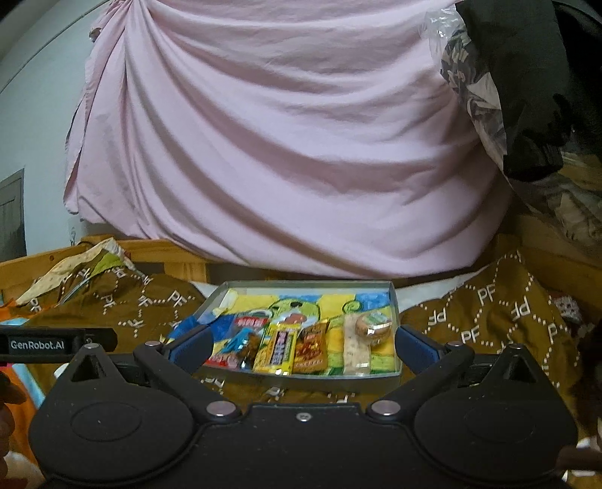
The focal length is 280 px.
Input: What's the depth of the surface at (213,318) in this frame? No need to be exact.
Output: 20 inches
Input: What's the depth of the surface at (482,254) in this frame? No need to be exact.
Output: 20 inches
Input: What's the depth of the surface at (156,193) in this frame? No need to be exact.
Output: 25 inches
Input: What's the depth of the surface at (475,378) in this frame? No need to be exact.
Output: 3 inches
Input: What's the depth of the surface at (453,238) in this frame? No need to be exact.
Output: 21 inches
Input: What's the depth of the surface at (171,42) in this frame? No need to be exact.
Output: 21 inches
